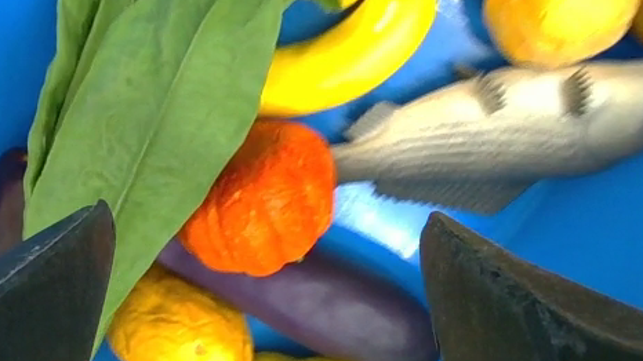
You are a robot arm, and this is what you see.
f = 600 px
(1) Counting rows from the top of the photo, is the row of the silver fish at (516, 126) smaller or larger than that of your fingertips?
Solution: smaller
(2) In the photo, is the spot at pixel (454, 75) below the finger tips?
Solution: no
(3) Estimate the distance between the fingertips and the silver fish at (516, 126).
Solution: 162mm
